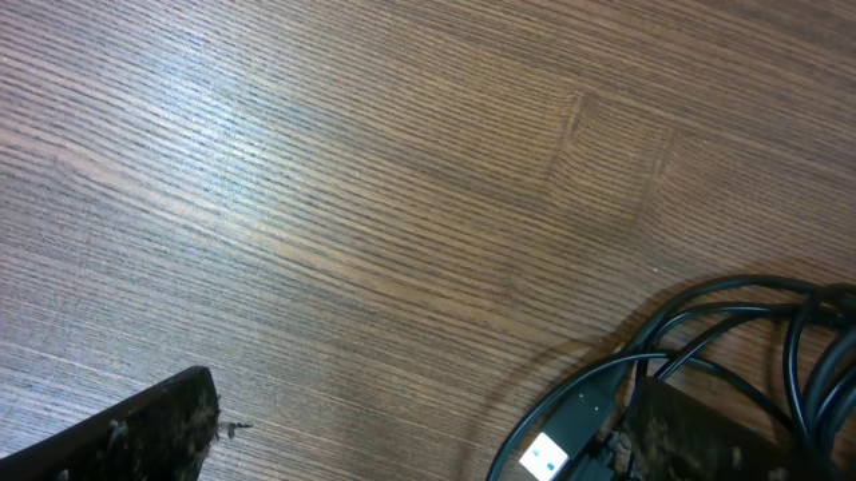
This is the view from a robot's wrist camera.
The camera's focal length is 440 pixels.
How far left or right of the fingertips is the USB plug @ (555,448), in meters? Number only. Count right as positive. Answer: +0.045
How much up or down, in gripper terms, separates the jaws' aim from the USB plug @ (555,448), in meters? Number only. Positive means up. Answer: -0.057
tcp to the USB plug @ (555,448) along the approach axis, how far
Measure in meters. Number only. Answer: 0.032
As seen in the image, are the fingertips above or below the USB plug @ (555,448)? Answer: above
